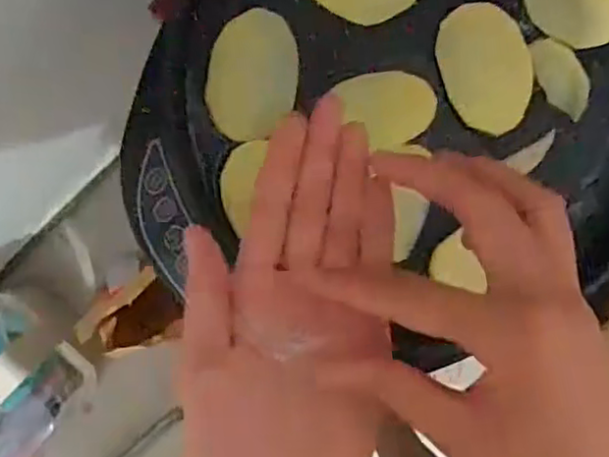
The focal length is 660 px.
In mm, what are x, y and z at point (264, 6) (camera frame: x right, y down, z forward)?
(-25, -139, 413)

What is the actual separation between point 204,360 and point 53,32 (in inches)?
37.20

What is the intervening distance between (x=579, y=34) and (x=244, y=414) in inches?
13.46

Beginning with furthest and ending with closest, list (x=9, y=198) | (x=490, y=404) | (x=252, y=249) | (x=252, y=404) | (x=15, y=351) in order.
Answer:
(x=9, y=198), (x=15, y=351), (x=252, y=249), (x=252, y=404), (x=490, y=404)

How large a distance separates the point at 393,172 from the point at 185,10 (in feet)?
0.722

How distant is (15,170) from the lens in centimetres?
104.7

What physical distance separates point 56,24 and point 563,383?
3.350ft

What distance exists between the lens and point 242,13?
16.28 inches

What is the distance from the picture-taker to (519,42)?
422 mm

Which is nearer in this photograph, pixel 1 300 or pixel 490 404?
pixel 490 404

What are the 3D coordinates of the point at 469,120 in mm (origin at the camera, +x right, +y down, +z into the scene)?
(107, -70, 431)

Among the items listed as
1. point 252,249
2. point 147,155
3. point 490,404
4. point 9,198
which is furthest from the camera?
point 9,198

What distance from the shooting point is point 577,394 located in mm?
204

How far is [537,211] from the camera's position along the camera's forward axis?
0.234 metres

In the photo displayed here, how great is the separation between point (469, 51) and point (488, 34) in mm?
16

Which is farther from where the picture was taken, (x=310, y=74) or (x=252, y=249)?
(x=310, y=74)

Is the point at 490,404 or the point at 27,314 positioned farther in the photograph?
the point at 27,314

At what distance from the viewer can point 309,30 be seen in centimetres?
41.7

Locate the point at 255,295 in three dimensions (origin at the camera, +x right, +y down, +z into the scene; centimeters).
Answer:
(-1.9, 2.7, 26.4)

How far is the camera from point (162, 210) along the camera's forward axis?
0.410 metres

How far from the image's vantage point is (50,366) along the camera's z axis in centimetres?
102.6

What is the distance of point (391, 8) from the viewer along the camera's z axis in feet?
1.377

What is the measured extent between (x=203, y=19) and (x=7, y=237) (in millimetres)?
792
